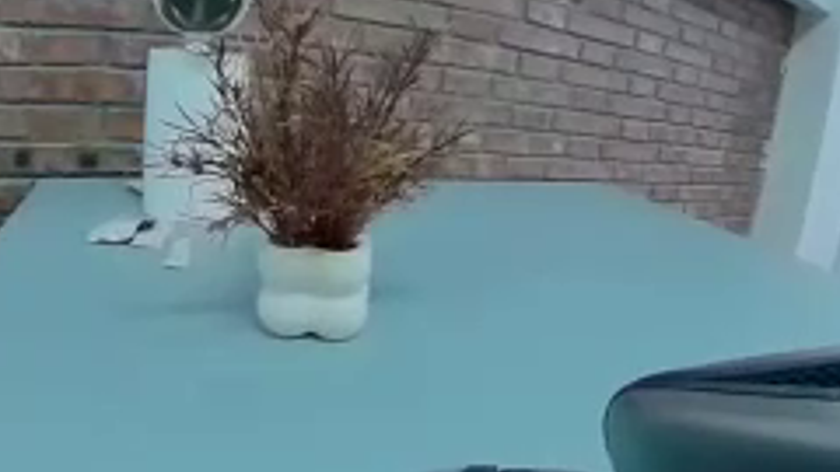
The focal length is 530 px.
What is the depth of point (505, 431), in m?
0.338
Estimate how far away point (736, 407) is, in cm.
8.7
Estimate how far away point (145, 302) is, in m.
0.412
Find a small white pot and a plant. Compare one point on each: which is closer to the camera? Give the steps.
Small white pot: pixel (309, 291), depth ≈ 39.4 cm
Plant: pixel (323, 138), depth ≈ 34.8 cm
Comparison: 34.8 < 39.4
Answer: plant
